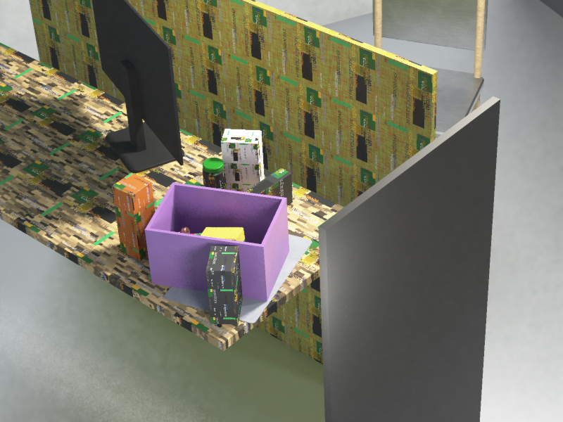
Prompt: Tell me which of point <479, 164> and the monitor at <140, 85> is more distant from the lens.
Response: The farther one is the monitor at <140, 85>.

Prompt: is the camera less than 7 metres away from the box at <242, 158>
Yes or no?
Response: yes

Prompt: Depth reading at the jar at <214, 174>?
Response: Somewhere near 3.53 metres.

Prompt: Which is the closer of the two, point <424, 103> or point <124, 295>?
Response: Point <424, 103>, by the look of it.

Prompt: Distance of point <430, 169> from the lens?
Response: 2.88 metres or so.

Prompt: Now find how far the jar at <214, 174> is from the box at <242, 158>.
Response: About 0.09 metres.

